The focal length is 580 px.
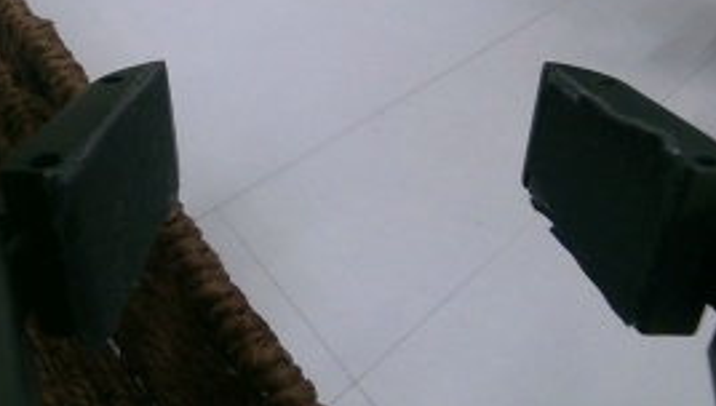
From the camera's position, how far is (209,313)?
0.357ft

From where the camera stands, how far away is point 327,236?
0.252 meters

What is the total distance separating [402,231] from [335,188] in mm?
36

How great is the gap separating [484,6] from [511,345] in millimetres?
222

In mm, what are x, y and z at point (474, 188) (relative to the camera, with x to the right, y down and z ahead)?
(56, -8, 290)

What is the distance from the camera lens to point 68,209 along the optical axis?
71mm

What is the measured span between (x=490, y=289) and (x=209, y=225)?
0.410 ft

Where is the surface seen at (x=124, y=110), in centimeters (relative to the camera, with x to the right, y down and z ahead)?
(-3.6, -1.4, 8.6)

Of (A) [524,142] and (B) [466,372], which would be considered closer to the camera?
(B) [466,372]

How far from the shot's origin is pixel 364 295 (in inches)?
9.59

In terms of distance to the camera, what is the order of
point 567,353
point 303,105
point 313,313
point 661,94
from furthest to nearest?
1. point 661,94
2. point 303,105
3. point 567,353
4. point 313,313

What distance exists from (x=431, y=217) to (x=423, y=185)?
1.8cm

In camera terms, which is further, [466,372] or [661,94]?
[661,94]

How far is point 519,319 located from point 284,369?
0.577 feet

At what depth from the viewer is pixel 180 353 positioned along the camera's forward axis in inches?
5.46

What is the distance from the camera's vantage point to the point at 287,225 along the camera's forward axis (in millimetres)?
250

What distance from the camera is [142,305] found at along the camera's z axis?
5.81 inches

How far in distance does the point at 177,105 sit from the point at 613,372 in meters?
0.225

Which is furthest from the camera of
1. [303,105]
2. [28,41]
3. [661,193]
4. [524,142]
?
[524,142]

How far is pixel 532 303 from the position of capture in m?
0.266

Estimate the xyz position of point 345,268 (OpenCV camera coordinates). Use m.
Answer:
(-0.006, 0.027, 0.248)

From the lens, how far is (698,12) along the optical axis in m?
0.434

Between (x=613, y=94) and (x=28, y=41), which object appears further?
(x=28, y=41)
